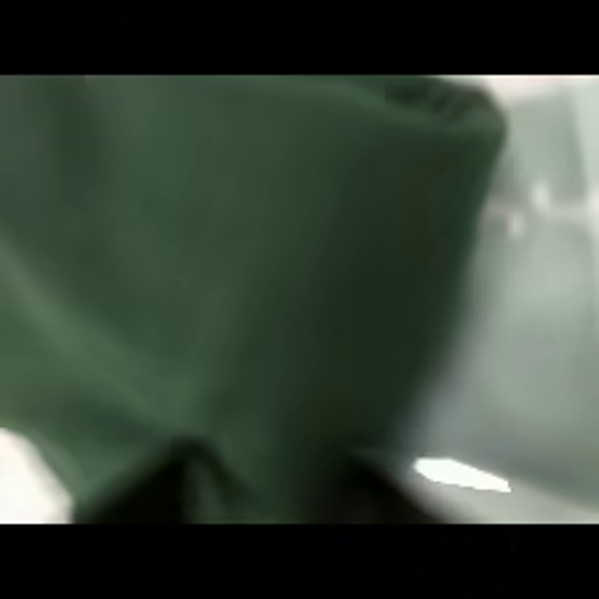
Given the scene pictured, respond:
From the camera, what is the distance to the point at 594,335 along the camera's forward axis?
12.0cm

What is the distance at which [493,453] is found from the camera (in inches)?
5.79

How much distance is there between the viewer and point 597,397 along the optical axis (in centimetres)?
12.6
